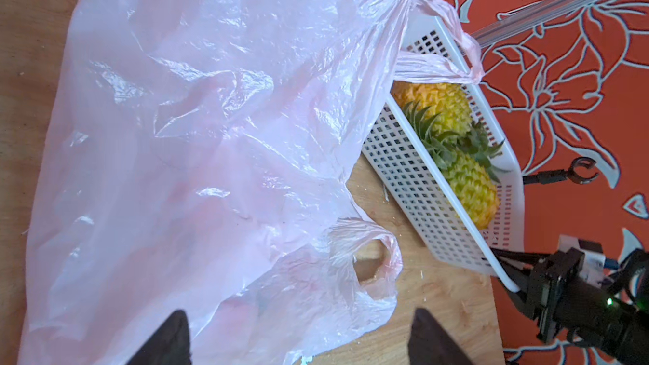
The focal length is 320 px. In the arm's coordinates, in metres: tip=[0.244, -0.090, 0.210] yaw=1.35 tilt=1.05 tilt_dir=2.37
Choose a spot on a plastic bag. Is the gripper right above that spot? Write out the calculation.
Plastic bag: at (234, 59)
Spot straight below the gripper: (139, 298)
Error right in the image ~ 0.040 m
Error up in the image ~ 0.165 m
Image right, in the arm's axes = (cos(yaw), sin(yaw)) = (cos(1.35), sin(1.35)) = (0.219, 0.976)
Image up, in the arm's axes = (-sin(yaw), cos(yaw)) = (-0.976, 0.219)
Move = error right * image right + error up * image up = 0.040 * (0.219, 0.976) + 0.165 * (-0.976, 0.219) = (-0.152, 0.075) m
New position = tip + move = (0.244, -0.090) + (-0.152, 0.075) = (0.092, -0.015) m
Distance to move = sqrt((-0.152)**2 + 0.075**2) = 0.169 m
Lined up (within 0.02 m)? 0.169 >= 0.02, so no
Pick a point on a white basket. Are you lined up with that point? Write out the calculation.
White basket: at (395, 151)
Spot straight below the gripper: (139, 298)
Error right in the image ~ 0.269 m
Error up in the image ~ 0.143 m
Image right, in the arm's axes = (cos(yaw), sin(yaw)) = (cos(1.35), sin(1.35)) = (0.219, 0.976)
Image up, in the arm's axes = (-sin(yaw), cos(yaw)) = (-0.976, 0.219)
Move = error right * image right + error up * image up = 0.269 * (0.219, 0.976) + 0.143 * (-0.976, 0.219) = (-0.081, 0.294) m
New position = tip + move = (0.244, -0.090) + (-0.081, 0.294) = (0.163, 0.204) m
Distance to move = sqrt((-0.081)**2 + 0.294**2) = 0.305 m
Lined up (within 0.02 m)? 0.305 >= 0.02, so no
